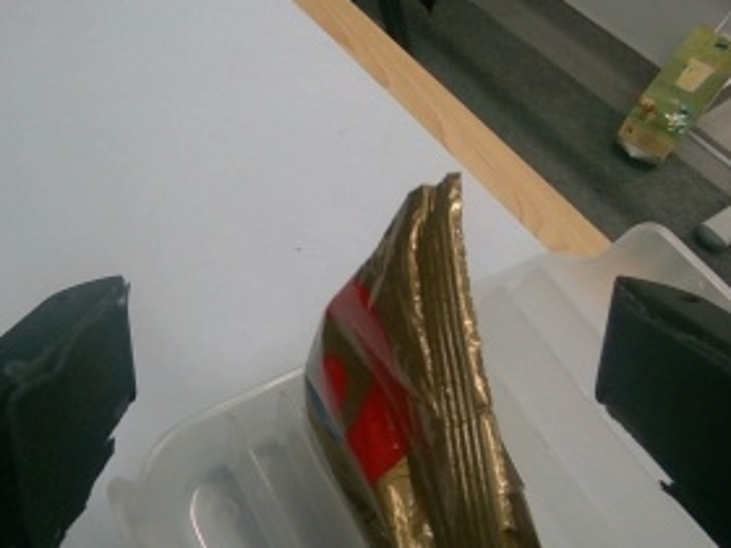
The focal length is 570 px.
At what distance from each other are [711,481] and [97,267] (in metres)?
0.289

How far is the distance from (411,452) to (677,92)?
1.399m

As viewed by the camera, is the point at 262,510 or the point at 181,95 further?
the point at 181,95

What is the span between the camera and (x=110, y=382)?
8.1 centimetres

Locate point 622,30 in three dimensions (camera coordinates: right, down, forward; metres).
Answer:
(0.633, -0.605, 1.455)

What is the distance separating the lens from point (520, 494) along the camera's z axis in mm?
89

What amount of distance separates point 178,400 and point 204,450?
4.0cm

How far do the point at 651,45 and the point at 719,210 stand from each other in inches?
17.04

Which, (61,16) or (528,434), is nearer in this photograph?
(528,434)

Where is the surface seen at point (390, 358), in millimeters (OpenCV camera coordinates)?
(4, 15, 102)

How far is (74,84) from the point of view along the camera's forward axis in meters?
0.360

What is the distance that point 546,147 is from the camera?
1.328 meters

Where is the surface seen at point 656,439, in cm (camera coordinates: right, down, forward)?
(4.2, 2.4, 8.5)

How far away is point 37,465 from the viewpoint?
0.205ft

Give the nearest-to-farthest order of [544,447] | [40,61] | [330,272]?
[544,447], [330,272], [40,61]

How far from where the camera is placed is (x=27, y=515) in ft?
0.198

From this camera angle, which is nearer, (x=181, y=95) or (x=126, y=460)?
(x=126, y=460)

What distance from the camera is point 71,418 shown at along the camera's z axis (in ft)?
0.229

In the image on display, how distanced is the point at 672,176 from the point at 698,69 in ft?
0.764

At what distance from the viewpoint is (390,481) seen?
0.322ft

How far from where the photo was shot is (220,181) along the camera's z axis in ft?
1.112

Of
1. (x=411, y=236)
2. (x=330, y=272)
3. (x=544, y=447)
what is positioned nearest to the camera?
(x=411, y=236)

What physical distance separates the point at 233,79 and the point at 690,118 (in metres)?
1.199
